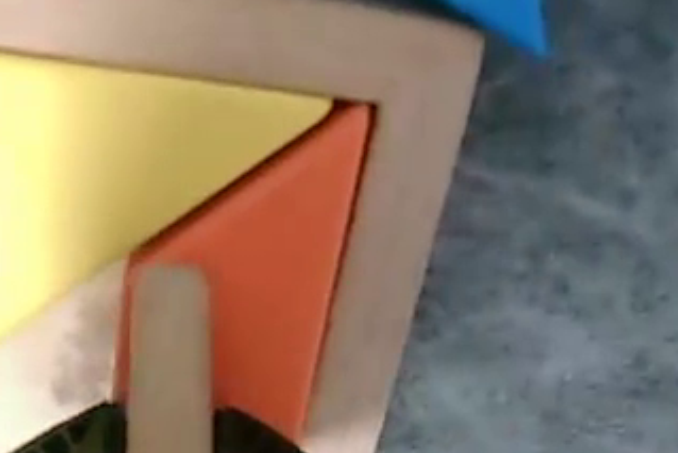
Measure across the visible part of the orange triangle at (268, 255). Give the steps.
Actual span ≈ 2.2 cm
Opposite edges: (164, 231), (339, 273)
Span in pixels = √((339 - 164)² + (273 - 231)²) = 180 px
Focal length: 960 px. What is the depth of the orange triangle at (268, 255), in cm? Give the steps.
Distance = focal length × actual span / span in pixels = 960 × 2.2 / 180 = 11.7 cm
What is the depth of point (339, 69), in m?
0.108
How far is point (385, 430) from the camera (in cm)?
13.9
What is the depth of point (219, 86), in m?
0.108
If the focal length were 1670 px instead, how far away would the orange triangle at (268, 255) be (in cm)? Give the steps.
Distance = focal length × actual span / span in pixels = 1670 × 2.2 / 180 = 20.4 cm
